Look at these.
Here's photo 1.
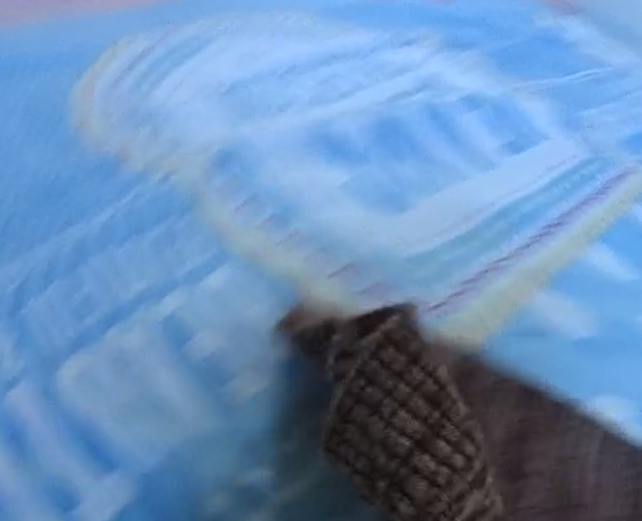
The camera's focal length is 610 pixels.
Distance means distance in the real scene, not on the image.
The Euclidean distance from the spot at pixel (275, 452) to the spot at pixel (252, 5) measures 0.407 meters.
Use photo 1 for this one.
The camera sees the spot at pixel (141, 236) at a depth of 0.213 meters.
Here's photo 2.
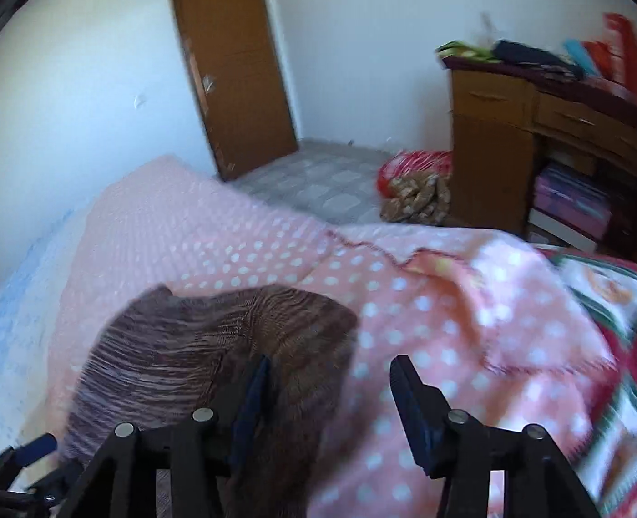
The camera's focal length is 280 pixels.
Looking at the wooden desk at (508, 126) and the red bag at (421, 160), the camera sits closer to the wooden desk.
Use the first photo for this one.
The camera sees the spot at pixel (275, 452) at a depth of 0.155 meters.
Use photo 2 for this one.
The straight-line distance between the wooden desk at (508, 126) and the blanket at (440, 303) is 0.880 meters.
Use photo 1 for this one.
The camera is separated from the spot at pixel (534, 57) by 0.542 meters.
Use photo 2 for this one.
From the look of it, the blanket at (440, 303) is 0.164 meters from the camera.
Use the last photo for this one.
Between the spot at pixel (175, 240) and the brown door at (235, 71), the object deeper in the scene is the brown door at (235, 71).
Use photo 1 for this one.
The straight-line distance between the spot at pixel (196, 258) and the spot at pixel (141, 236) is 0.024 meters.
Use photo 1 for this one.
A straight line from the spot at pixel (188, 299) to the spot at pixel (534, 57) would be 0.472 meters long.
